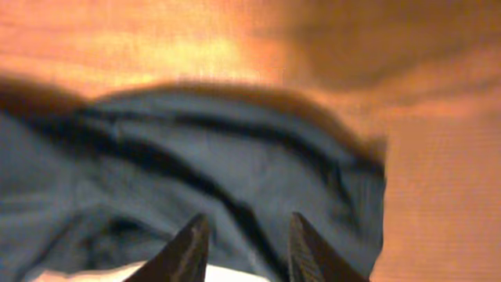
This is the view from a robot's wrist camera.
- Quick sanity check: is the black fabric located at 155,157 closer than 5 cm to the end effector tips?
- no
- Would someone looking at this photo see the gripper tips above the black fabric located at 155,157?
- no
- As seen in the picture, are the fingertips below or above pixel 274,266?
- above
